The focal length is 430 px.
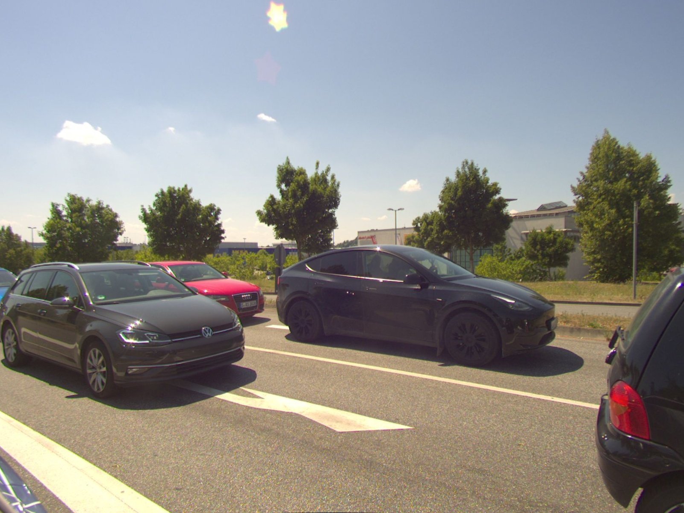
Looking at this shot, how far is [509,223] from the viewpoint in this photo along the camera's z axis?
95.6 feet

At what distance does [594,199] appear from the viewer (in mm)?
24267

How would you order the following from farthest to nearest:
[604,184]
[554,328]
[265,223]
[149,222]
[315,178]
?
[149,222] → [315,178] → [265,223] → [604,184] → [554,328]

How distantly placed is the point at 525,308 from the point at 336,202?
24828mm

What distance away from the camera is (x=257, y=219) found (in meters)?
28.1

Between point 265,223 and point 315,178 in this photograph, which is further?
point 315,178

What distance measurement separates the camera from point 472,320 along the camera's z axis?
219 inches

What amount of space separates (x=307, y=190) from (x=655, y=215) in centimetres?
1966

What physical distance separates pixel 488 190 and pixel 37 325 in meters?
28.5

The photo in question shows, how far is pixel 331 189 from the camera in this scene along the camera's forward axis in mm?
30350

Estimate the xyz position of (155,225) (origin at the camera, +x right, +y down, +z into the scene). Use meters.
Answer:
(-15.94, -2.52, 36.16)

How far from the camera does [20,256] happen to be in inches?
2238

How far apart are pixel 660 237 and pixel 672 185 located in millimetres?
3009

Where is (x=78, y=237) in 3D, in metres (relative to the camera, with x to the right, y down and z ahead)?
(-25.07, -1.70, 40.18)

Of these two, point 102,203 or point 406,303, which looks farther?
point 102,203

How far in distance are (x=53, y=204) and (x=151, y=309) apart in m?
44.3

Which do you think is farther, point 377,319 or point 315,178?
point 315,178

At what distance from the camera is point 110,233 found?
40.8 m

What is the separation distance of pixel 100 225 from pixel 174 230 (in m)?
8.36

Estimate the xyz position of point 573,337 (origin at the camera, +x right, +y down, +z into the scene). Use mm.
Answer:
(3959, 1336, 7352)

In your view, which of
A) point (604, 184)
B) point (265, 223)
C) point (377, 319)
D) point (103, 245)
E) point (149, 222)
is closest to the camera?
point (377, 319)

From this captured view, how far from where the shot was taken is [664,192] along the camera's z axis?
2370 cm

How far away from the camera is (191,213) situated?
37064 mm
